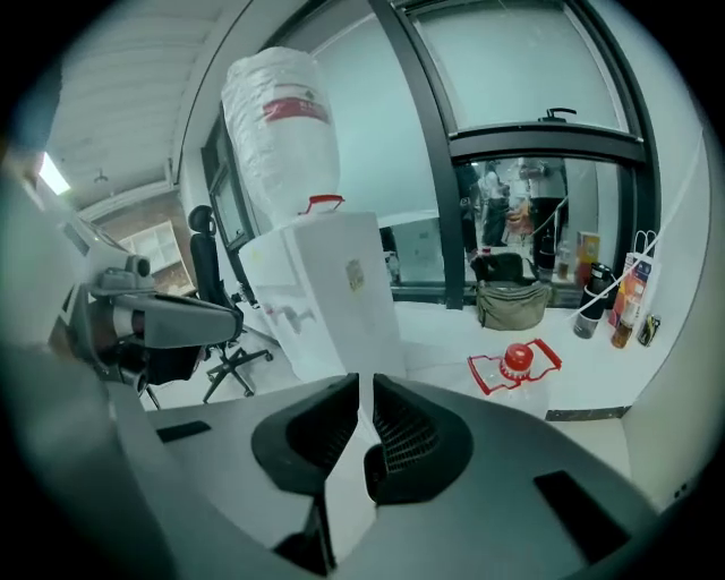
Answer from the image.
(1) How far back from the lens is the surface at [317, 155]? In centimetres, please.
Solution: 30.8cm.
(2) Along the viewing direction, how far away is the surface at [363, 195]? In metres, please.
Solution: 0.806m.
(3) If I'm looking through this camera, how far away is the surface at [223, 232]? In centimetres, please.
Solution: 183.3cm.
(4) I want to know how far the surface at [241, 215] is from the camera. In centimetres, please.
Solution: 134.0cm.
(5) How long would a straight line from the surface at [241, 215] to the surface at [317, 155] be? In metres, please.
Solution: 1.559m.
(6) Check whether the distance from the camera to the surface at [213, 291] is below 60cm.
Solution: No.
